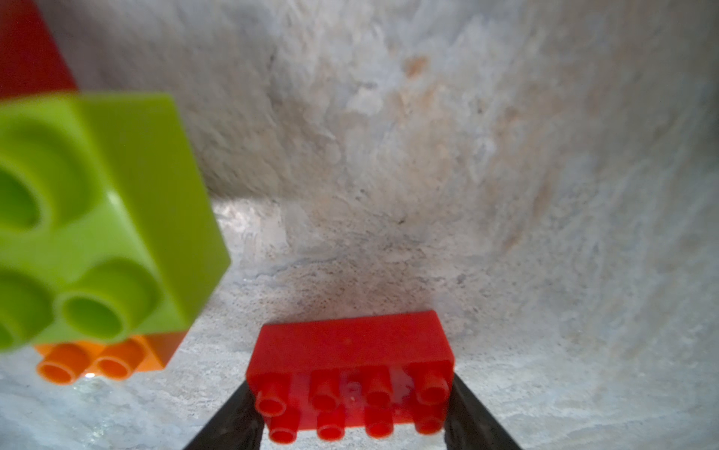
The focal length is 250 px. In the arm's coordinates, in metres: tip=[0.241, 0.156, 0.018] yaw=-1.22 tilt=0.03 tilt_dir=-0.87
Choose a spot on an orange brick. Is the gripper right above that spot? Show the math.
Orange brick: at (101, 360)
Going straight down, the gripper lands at: (350, 382)
Gap right in the image ~ -0.066 m
Gap up in the image ~ 0.031 m
Image right, in the arm's axes = (cos(yaw), sin(yaw)) = (cos(-1.22), sin(-1.22)) = (0.344, -0.939)
Image up, in the arm's axes = (-sin(yaw), cos(yaw)) = (0.939, 0.344)
Move = gap right * image right + gap up * image up = -0.066 * (0.344, -0.939) + 0.031 * (0.939, 0.344) = (0.006, 0.073) m
New position = tip + move = (0.241, 0.156) + (0.006, 0.073) = (0.247, 0.229) m
Length of the move = sqrt(0.006**2 + 0.073**2) = 0.073 m
Lined up (within 0.02 m)? 0.073 >= 0.02, so no
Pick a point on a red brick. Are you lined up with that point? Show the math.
Red brick: at (350, 342)
Going straight down, the gripper lands at: (350, 382)
Gap right in the image ~ 0.000 m
Gap up in the image ~ 0.023 m
Image right, in the arm's axes = (cos(yaw), sin(yaw)) = (cos(-1.22), sin(-1.22)) = (0.344, -0.939)
Image up, in the arm's axes = (-sin(yaw), cos(yaw)) = (0.939, 0.344)
Move = gap right * image right + gap up * image up = 0.000 * (0.344, -0.939) + 0.023 * (0.939, 0.344) = (0.022, 0.008) m
New position = tip + move = (0.241, 0.156) + (0.022, 0.008) = (0.263, 0.164) m
Length of the move = sqrt(0.022**2 + 0.008**2) = 0.023 m
Lined up (within 0.02 m)? 0.023 >= 0.02, so no
